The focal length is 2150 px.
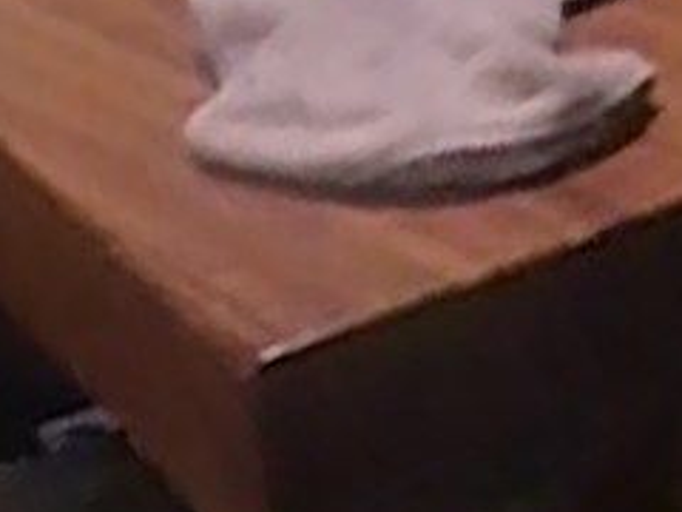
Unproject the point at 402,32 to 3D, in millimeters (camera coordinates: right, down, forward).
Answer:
(16, -58, 561)

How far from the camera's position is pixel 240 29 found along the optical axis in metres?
0.589

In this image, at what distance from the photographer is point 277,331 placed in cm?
49.0

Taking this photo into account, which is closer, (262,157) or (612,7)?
(262,157)

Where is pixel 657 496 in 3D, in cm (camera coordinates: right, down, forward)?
(18.3, 13.8, 123.0)

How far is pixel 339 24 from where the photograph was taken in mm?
569

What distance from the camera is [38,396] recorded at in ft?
5.327

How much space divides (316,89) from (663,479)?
71.1cm

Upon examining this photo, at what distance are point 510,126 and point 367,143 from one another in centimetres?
3.5

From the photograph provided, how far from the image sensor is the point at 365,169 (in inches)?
21.02

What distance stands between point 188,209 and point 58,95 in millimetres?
154

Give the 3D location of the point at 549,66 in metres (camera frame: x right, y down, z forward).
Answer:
(0.052, -0.047, 0.533)

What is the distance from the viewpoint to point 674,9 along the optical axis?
2.004ft

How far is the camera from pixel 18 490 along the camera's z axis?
1757 mm

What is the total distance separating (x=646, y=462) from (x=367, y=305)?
2.467ft

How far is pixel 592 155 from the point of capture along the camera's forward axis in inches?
20.88

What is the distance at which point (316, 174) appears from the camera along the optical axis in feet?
1.765

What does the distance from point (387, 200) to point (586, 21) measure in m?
0.102
